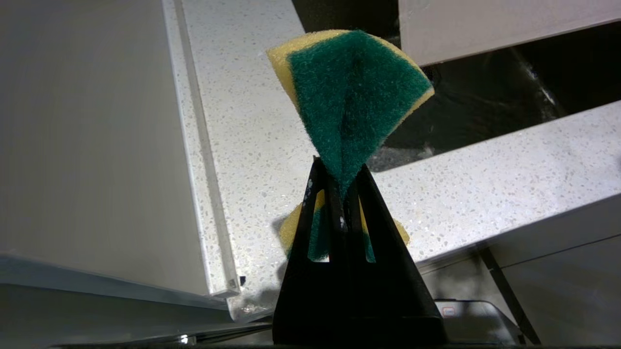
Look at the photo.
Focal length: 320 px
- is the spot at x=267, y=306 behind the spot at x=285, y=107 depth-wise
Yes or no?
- No
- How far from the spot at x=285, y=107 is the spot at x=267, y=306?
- Roughly 21.9 centimetres
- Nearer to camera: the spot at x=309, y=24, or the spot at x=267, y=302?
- The spot at x=267, y=302
